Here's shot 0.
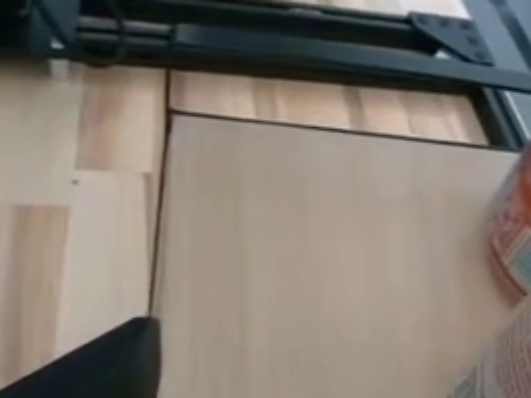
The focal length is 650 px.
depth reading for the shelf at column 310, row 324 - 18.1cm.
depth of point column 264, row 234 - 20.0cm.
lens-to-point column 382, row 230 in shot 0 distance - 21.0cm.
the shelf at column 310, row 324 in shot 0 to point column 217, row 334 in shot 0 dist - 2.6cm.
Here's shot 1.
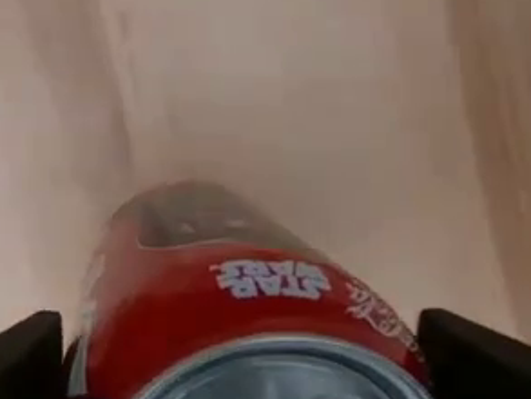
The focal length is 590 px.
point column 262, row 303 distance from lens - 8.0cm.
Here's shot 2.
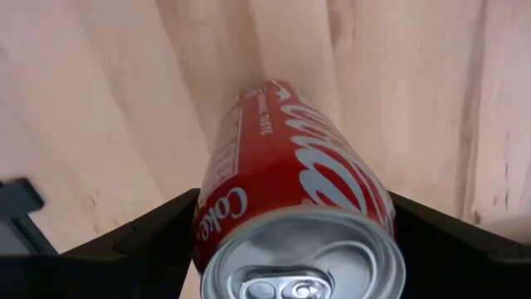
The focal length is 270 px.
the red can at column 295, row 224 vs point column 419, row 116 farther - Point column 419, row 116.
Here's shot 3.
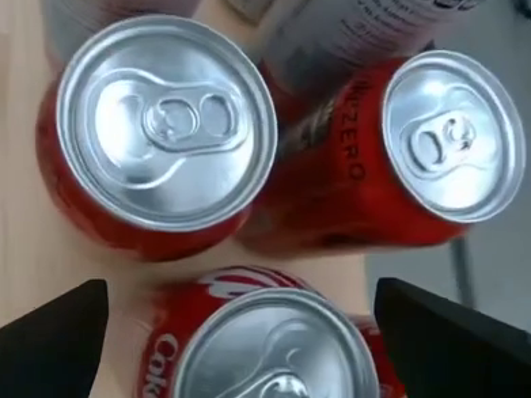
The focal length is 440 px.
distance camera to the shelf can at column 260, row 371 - 11.2cm.
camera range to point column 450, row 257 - 150.9cm.
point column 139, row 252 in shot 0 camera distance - 36.6cm.
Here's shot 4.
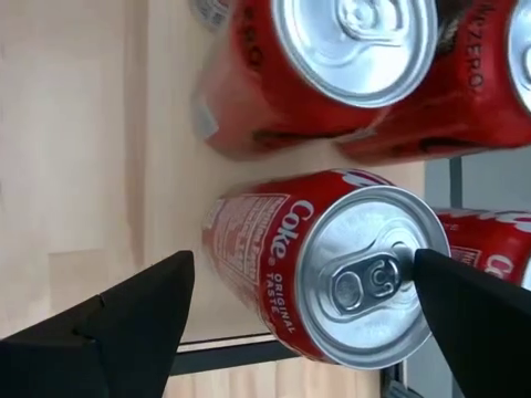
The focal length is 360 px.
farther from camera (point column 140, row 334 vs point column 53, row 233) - Point column 53, row 233.
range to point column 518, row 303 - 6.9cm.
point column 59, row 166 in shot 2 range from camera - 18.4cm.
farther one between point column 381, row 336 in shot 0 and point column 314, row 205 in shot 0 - Point column 314, row 205 in shot 0.
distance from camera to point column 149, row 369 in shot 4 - 7.7cm.
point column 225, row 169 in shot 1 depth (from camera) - 19.2cm.
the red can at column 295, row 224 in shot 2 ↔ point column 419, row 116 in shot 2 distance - 15.6cm.
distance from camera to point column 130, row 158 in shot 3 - 10.0cm.
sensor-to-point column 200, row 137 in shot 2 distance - 18.0cm.
